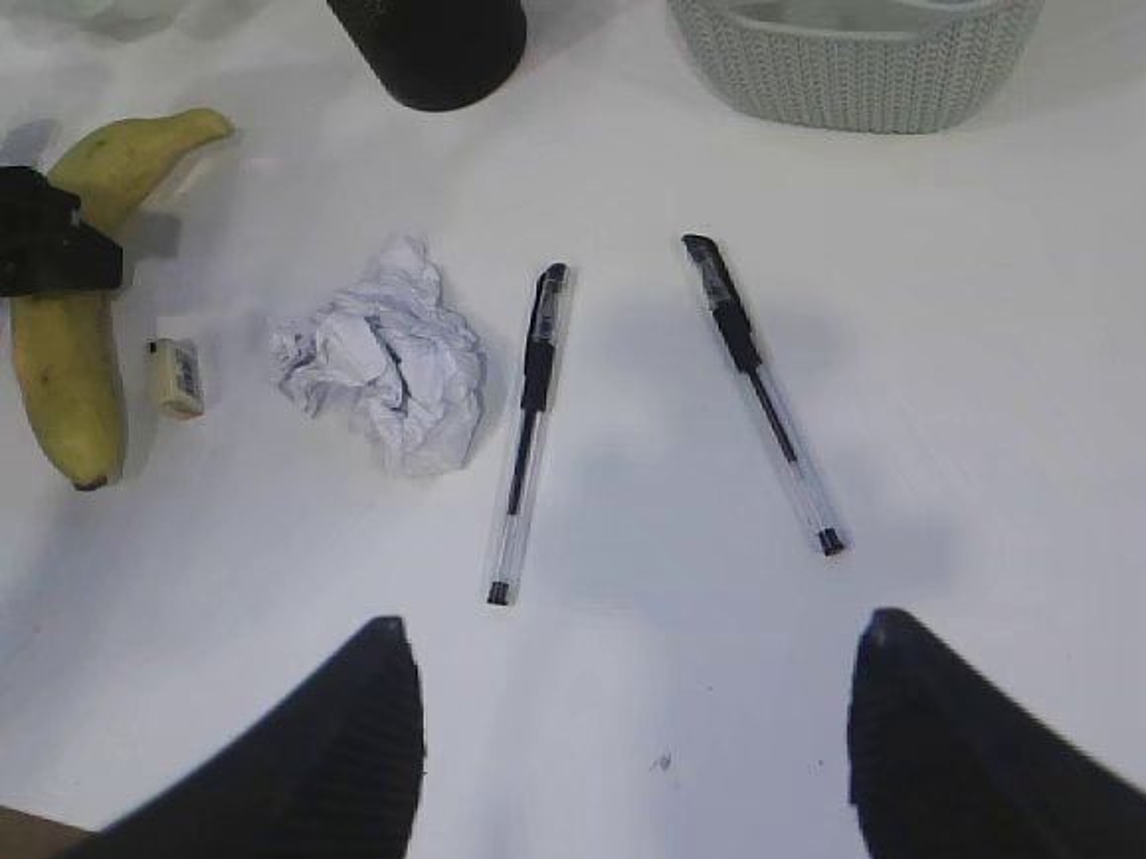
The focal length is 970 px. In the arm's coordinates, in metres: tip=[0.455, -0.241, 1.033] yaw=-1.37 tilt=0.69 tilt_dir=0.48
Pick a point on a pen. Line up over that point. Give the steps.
Pen: pixel (727, 311)
Going straight down, the gripper lands at: (766, 660)
Gap right in the picture ≈ -0.010 m
Gap up in the picture ≈ 0.141 m
Picture right, in the arm's axes = (cos(yaw), sin(yaw)) = (cos(-1.37), sin(-1.37)) = (0.199, -0.980)
Picture up, in the arm's axes = (-sin(yaw), cos(yaw)) = (0.980, 0.199)
Move = gap right · picture right + gap up · picture up = -0.010 · (0.199, -0.980) + 0.141 · (0.980, 0.199) = (0.136, 0.038) m
Goal = tip + move = (0.455, -0.241) + (0.136, 0.038) = (0.591, -0.203) m
Length of the move = √(0.136² + 0.038²) = 0.141 m
Lined up before the move (within 0.02 m)? 0.141 ≥ 0.02, so no
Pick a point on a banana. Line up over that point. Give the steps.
Banana: pixel (64, 335)
Going straight down, the gripper lands at: (766, 660)
Gap right in the picture ≈ -0.306 m
Gap up in the picture ≈ 0.146 m
Picture right, in the arm's axes = (cos(yaw), sin(yaw)) = (cos(-1.37), sin(-1.37)) = (0.199, -0.980)
Picture up, in the arm's axes = (-sin(yaw), cos(yaw)) = (0.980, 0.199)
Move = gap right · picture right + gap up · picture up = -0.306 · (0.199, -0.980) + 0.146 · (0.980, 0.199) = (0.082, 0.329) m
Goal = tip + move = (0.455, -0.241) + (0.082, 0.329) = (0.537, 0.088) m
Length of the move = √(0.082² + 0.329²) = 0.339 m
Lined up before the move (within 0.02 m)? 0.339 ≥ 0.02, so no
